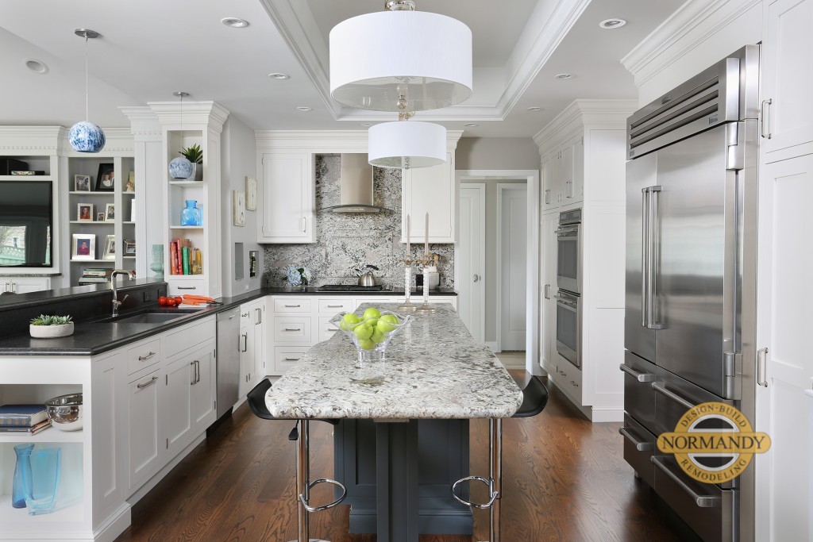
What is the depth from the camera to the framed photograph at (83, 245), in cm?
603.1
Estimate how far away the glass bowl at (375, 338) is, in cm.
186.9
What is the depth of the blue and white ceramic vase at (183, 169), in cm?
415.2
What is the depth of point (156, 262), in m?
4.457
